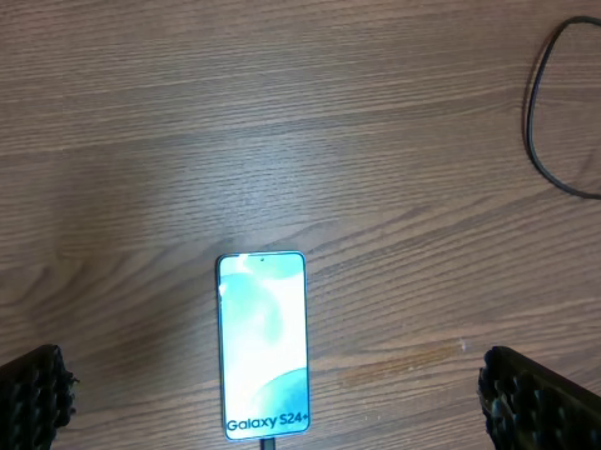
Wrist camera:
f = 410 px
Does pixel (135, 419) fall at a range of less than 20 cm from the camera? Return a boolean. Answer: false
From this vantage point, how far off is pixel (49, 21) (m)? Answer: 0.303 m
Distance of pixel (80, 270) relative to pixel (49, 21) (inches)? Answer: 7.8 in
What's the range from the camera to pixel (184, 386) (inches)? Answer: 13.1 in
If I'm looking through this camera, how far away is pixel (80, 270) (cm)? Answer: 30.9 cm
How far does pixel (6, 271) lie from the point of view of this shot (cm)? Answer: 29.4 cm
